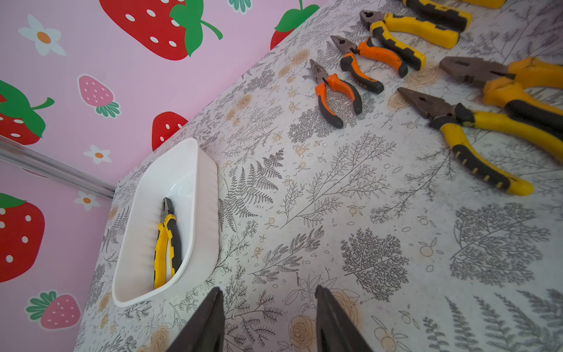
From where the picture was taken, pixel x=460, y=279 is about 6.0 inches away.
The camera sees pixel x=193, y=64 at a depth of 18.9 inches.
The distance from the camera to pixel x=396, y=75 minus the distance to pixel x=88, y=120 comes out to -9.6 inches.
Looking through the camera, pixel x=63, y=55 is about 16.2 inches away.
